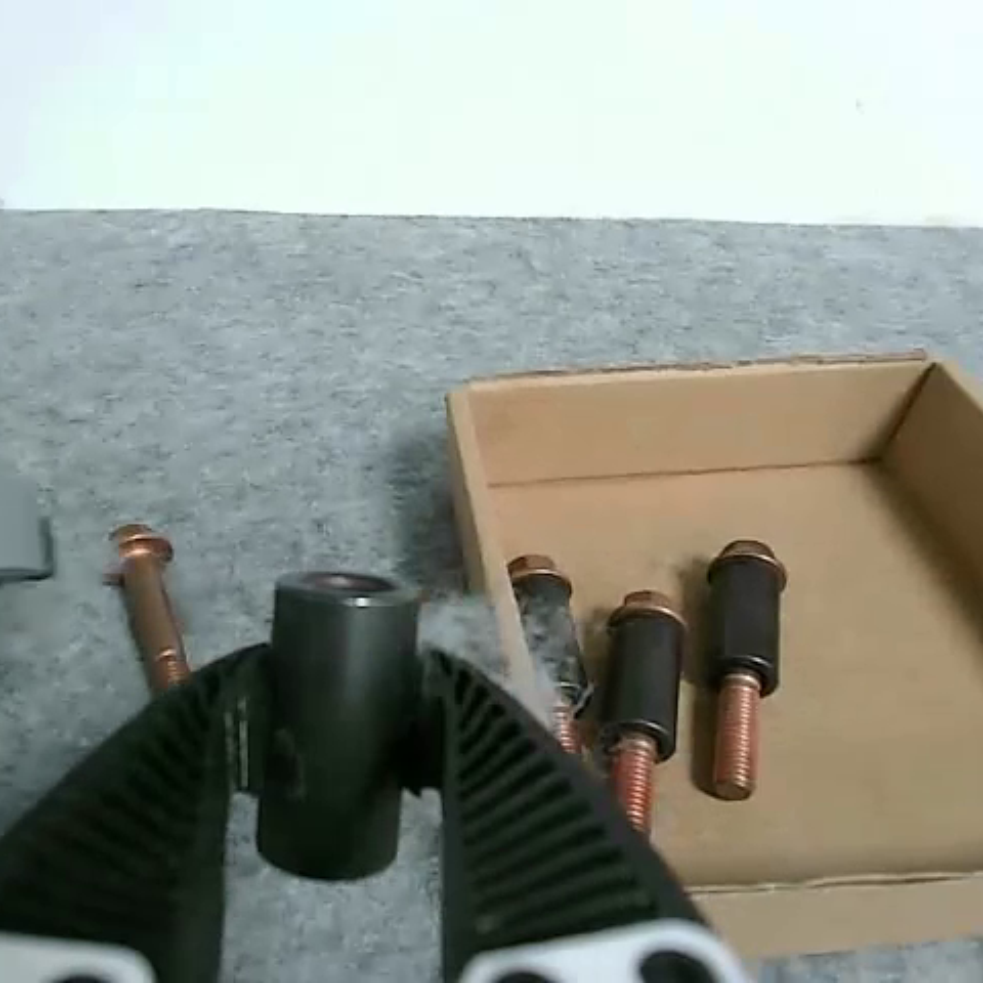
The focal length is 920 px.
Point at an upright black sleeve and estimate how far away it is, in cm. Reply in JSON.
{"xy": [332, 728], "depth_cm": 11.7}
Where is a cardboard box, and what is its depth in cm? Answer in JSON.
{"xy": [672, 422], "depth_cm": 28.3}
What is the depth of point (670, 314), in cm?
37.5
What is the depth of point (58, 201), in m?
0.434
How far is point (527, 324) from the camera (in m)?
0.368
